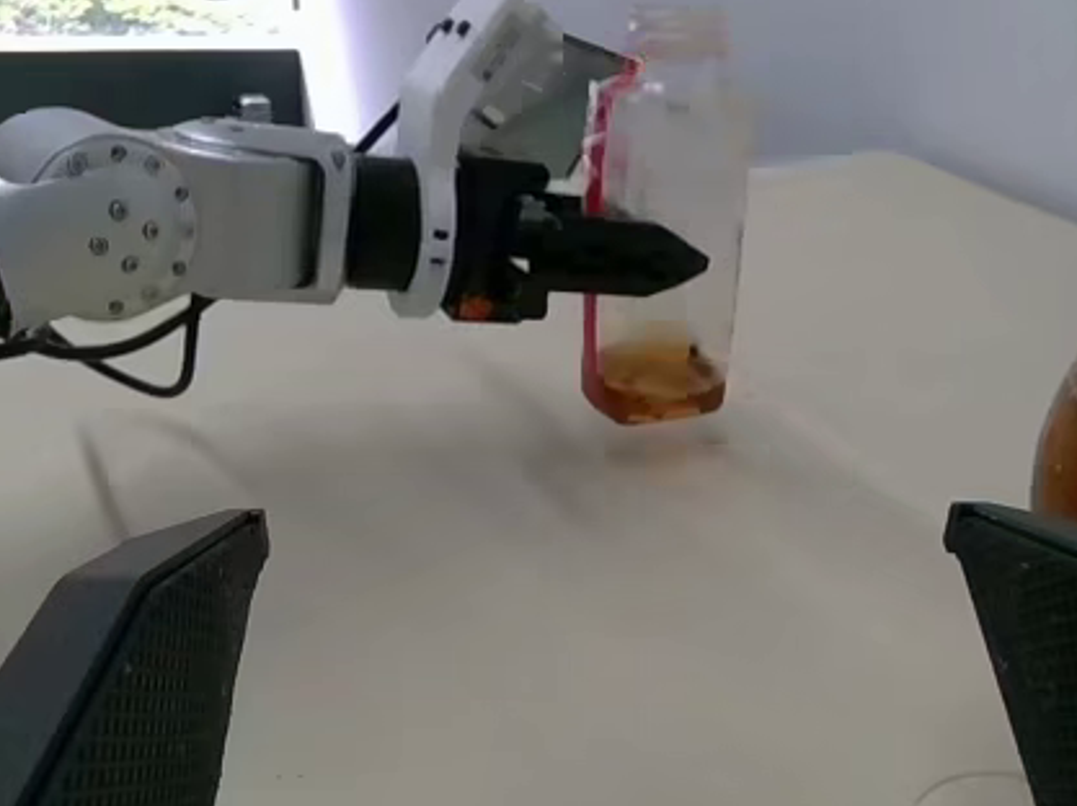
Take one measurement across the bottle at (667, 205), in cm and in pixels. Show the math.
Actual size ≈ 16.4 cm
Edge pixels: (662, 420), (672, 10)
Size in the image = √((672 - 662)² + (420 - 10)²) = 410 px
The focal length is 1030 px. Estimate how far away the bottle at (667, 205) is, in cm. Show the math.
Depth = focal length × actual size / size in the image = 1030 × 16.4 / 410 = 41.2 cm
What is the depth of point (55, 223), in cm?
30.6
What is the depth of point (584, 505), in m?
0.419
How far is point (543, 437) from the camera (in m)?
0.464
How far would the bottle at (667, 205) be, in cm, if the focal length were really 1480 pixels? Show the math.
Depth = focal length × actual size / size in the image = 1480 × 16.4 / 410 = 59.2 cm
